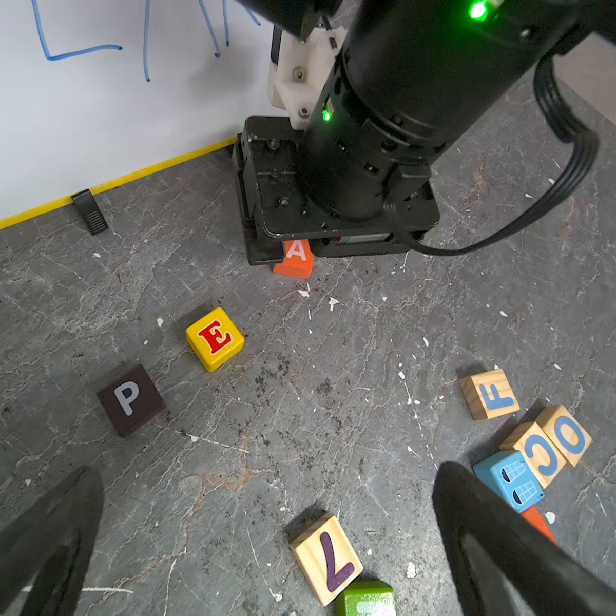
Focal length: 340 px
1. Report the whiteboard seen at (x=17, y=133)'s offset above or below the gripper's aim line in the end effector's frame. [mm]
75 mm up
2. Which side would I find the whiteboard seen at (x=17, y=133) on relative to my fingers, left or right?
left
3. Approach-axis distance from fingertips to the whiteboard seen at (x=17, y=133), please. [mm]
170 mm
